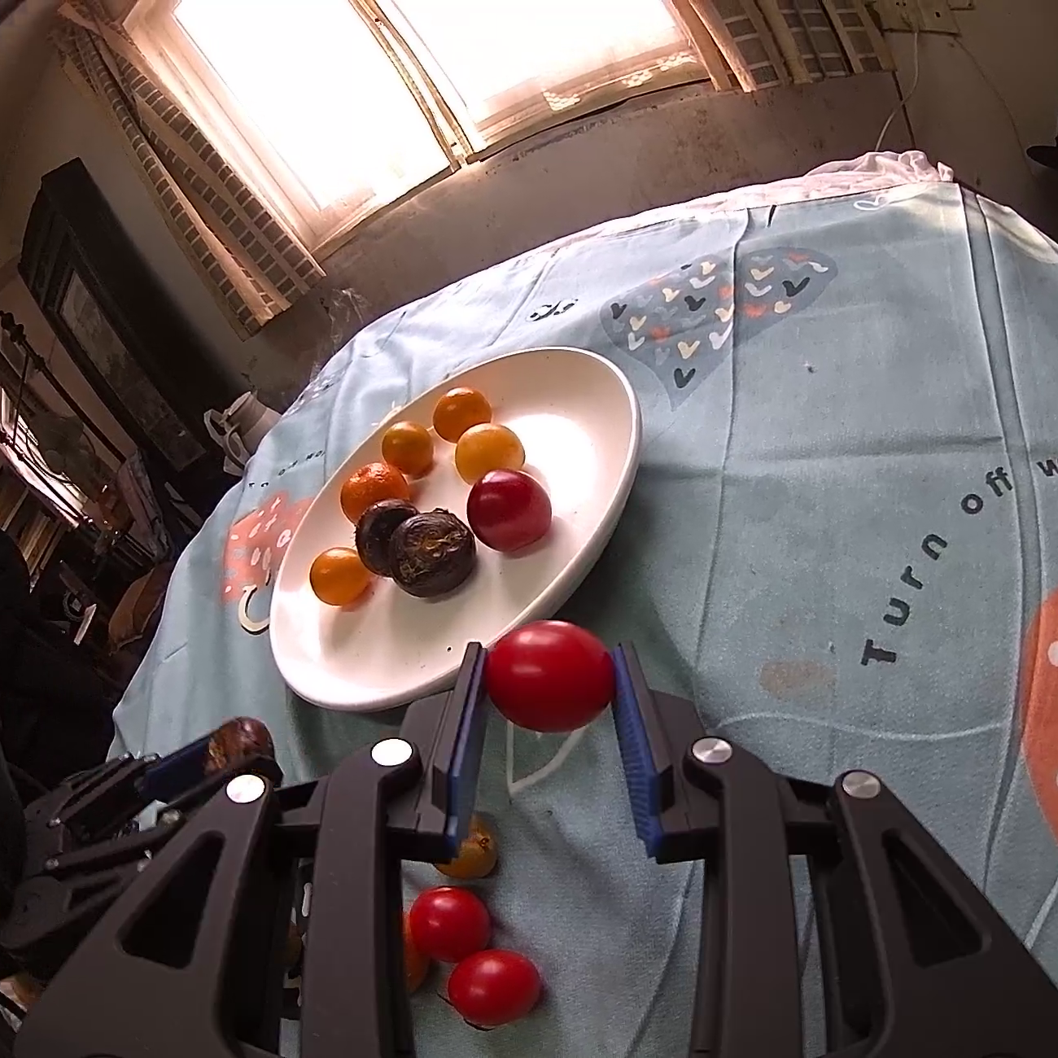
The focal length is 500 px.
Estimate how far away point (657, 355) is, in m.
0.301
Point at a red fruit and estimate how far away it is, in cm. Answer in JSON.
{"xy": [449, 920], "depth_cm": 13.0}
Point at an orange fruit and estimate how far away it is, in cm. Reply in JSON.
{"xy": [373, 483], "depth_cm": 30.1}
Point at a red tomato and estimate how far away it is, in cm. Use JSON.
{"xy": [549, 674], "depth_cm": 10.7}
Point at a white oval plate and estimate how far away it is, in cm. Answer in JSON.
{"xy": [395, 648], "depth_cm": 24.6}
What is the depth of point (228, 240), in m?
0.892
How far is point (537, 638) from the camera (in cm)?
11.3
